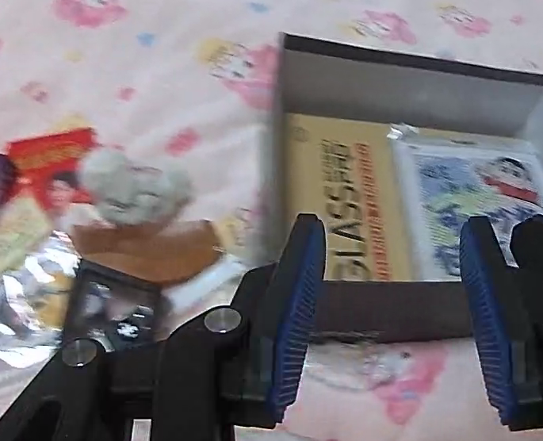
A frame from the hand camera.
### I'd like the distance from the camera to point (1,226). Tell me briefly.
Somewhere near 0.344 metres.

### Which is nearer to us in this shot, point (509,281) or point (106,186)? Answer in a sentence.
That would be point (509,281).

### As seen in the photo, which lies farther from the camera: point (541,248) or point (521,28)? Answer in a sentence.
Point (521,28) sits farther back.

### I'd like the distance from the camera to point (412,94). Tell me briefly.
Depth: 0.448 metres.

### Checking: how far is point (509,281) from point (1,226)? Tell me briefly.
Somewhere around 0.362 metres.

### Estimate depth: point (396,385). Answer in a sentence.
It's 0.353 metres away.

### In three-dimensional space, how far apart are point (541,248) and point (521,28)? Answer in a sentence.
It's about 0.648 metres.

